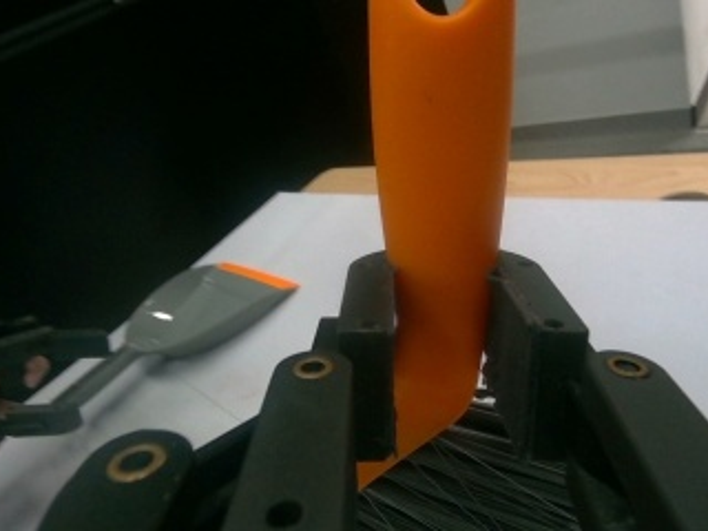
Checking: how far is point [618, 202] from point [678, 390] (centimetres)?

35.6

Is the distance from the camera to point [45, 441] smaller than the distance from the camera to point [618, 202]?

No.

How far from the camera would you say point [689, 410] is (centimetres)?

5.8

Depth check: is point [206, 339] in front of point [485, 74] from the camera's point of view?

No.

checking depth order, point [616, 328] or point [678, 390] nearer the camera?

point [678, 390]

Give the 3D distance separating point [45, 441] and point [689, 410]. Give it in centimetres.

57.4

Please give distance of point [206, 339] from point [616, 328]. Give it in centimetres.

36.3

